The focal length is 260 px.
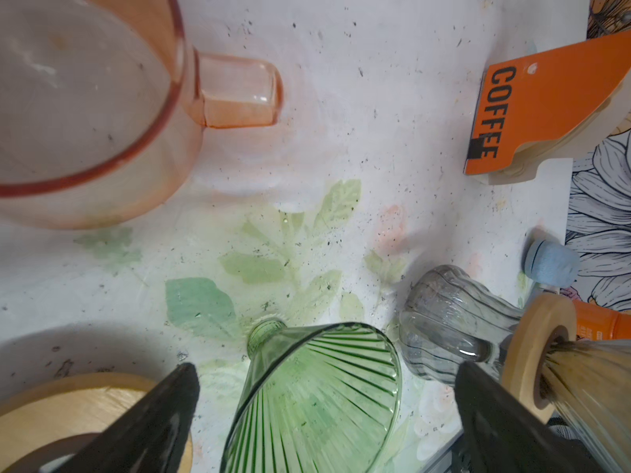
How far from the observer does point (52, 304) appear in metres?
0.13

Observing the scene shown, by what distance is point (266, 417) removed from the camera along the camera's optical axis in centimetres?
15.8

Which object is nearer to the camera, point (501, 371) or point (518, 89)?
point (501, 371)

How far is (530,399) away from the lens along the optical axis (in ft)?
0.59

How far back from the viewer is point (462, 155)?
0.28m

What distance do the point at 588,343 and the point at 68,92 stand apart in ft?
1.08

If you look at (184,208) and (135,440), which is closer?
(135,440)

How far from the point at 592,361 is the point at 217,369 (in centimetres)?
23.8

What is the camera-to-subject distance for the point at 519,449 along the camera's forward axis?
0.07 m

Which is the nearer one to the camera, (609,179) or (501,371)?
(501,371)

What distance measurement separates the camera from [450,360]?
0.22 meters

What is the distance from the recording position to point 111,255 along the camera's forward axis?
14.2cm

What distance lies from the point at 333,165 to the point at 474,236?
0.718 feet

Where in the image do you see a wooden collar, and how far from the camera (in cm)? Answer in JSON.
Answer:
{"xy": [533, 352], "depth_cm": 17.1}

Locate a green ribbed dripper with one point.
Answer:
(319, 393)

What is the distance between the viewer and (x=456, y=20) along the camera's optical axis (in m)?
0.24

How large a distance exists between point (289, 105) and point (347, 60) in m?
0.06

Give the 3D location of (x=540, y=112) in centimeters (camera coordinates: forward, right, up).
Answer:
(22.9, 20.7, 10.7)

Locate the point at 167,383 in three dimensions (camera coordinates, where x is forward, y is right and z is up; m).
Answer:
(0.085, -0.045, -0.042)
